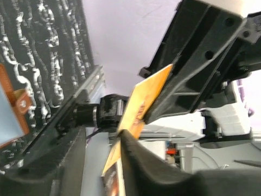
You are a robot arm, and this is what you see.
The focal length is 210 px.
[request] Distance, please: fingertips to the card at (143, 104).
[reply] 0.038 meters
